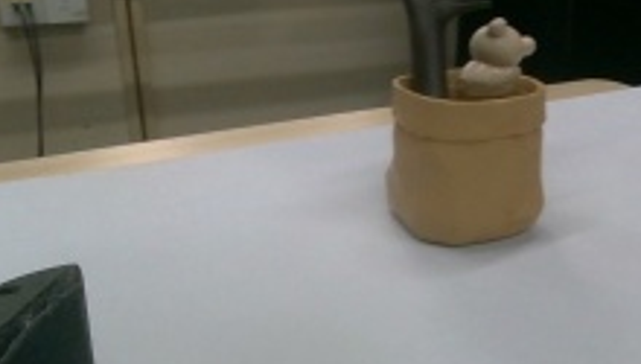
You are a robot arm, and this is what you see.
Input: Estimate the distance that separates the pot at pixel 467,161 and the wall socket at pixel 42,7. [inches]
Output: about 47.6 in
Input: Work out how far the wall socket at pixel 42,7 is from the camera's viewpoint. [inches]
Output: about 50.6 in
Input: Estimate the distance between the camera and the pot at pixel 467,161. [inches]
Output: about 12.0 in
